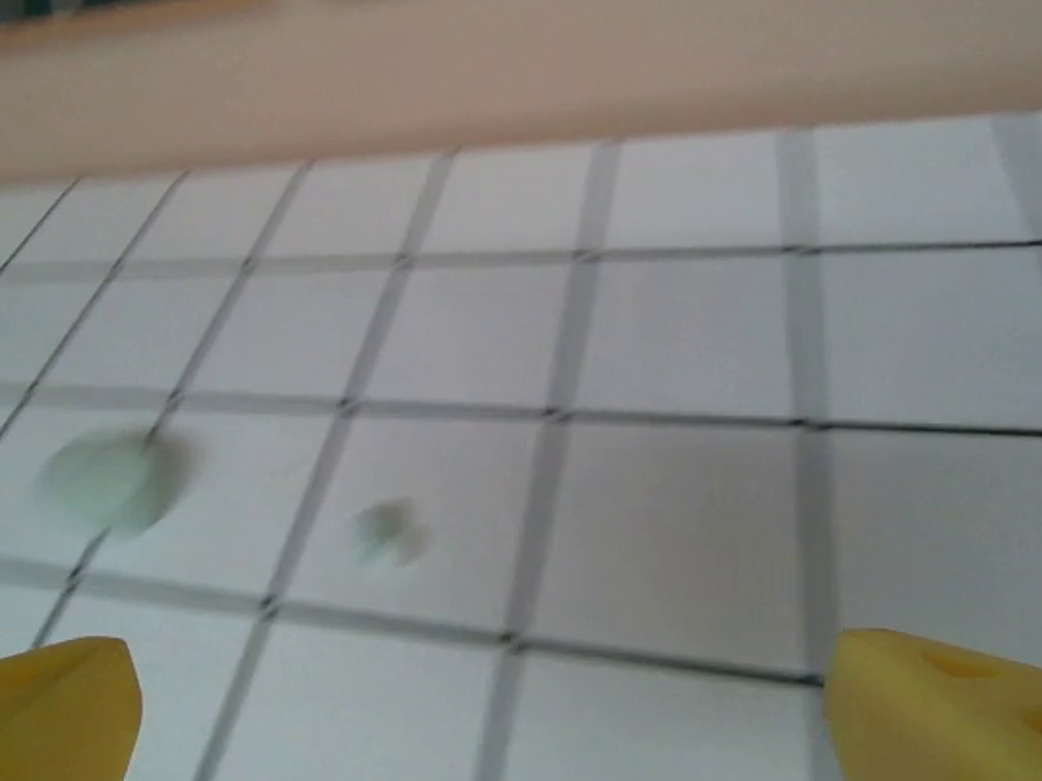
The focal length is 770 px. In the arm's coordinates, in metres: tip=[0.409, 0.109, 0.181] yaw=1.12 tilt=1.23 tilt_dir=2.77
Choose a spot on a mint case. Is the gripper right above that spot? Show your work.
Mint case: at (107, 482)
Spot straight below the gripper: below the picture
Gap right in the picture ≈ -0.194 m
Gap up in the picture ≈ 0.163 m
Picture right, in the arm's axes = (cos(yaw), sin(yaw)) = (cos(1.12), sin(1.12)) = (0.436, 0.900)
Picture up, in the arm's axes = (-sin(yaw), cos(yaw)) = (-0.900, 0.436)
Move = gap right · picture right + gap up · picture up = -0.194 · (0.436, 0.900) + 0.163 · (-0.900, 0.436) = (-0.231, -0.104) m
Target = tip + move = (0.409, 0.109) + (-0.231, -0.104) = (0.178, 0.005) m
Distance to move = √((-0.231)² + (-0.104)²) = 0.253 m
Lined up (within 0.02 m)? 0.253 ≥ 0.02, so no
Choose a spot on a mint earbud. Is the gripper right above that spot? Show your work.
Mint earbud: at (387, 530)
Spot straight below the gripper: below the picture
Gap right in the picture ≈ -0.072 m
Gap up in the picture ≈ 0.133 m
Picture right, in the arm's axes = (cos(yaw), sin(yaw)) = (cos(1.12), sin(1.12)) = (0.436, 0.900)
Picture up, in the arm's axes = (-sin(yaw), cos(yaw)) = (-0.900, 0.436)
Move = gap right · picture right + gap up · picture up = -0.072 · (0.436, 0.900) + 0.133 · (-0.900, 0.436) = (-0.151, -0.007) m
Target = tip + move = (0.409, 0.109) + (-0.151, -0.007) = (0.258, 0.102) m
Distance to move = √((-0.151)² + (-0.007)²) = 0.151 m
Lined up (within 0.02 m)? 0.151 ≥ 0.02, so no
